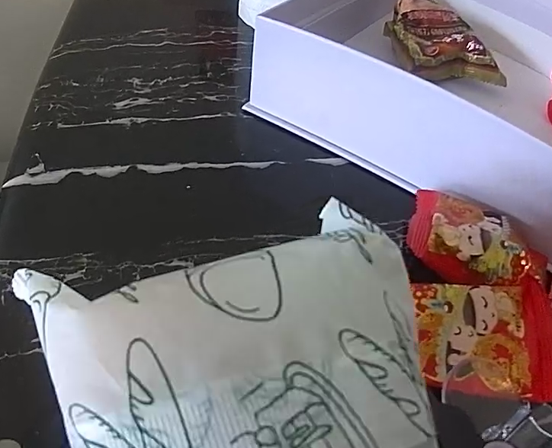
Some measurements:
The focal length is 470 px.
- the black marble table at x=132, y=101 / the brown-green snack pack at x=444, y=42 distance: 202 millimeters
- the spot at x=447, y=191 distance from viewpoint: 217 millimeters
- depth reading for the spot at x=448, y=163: 206 millimeters
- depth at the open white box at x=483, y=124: 183 millimeters
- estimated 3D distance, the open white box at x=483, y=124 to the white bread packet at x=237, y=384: 161 millimeters
